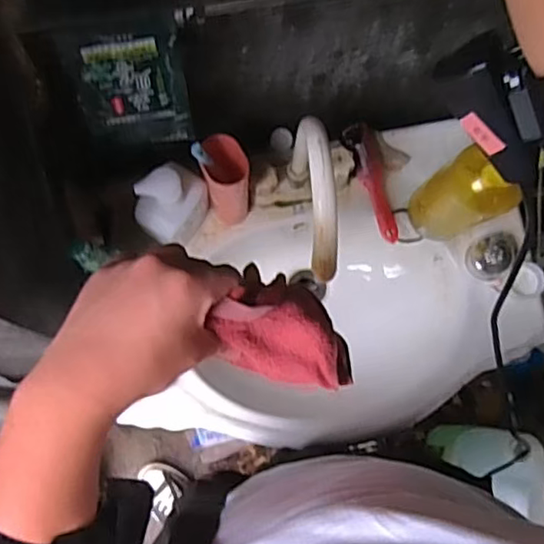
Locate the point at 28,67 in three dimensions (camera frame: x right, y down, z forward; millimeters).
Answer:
(-167, -141, 417)

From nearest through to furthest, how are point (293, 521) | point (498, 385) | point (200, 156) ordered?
1. point (293, 521)
2. point (200, 156)
3. point (498, 385)

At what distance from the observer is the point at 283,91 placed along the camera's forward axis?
0.729 m

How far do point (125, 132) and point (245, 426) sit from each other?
38.9 centimetres

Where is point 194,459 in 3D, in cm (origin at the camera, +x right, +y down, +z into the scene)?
(-18.2, 44.2, 141.6)

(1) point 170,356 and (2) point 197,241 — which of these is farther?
(2) point 197,241

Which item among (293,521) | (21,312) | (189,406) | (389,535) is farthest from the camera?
(189,406)

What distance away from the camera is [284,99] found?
746 mm

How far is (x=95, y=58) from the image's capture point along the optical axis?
0.462 m

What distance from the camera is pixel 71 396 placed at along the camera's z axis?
35.0cm

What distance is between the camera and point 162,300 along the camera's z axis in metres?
0.381

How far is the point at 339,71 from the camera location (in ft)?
2.351

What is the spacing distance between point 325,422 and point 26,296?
414 mm

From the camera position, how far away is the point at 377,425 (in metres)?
0.789

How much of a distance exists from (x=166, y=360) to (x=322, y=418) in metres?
0.450

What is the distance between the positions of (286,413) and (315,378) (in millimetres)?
343

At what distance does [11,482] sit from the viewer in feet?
1.114

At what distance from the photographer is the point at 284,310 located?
0.447 meters

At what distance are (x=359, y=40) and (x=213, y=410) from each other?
1.559 ft

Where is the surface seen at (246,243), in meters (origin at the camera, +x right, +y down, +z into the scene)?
(-0.037, -0.041, 0.857)

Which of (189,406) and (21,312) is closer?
(21,312)

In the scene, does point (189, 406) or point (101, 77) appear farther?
point (189, 406)

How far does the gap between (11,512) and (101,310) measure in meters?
0.127
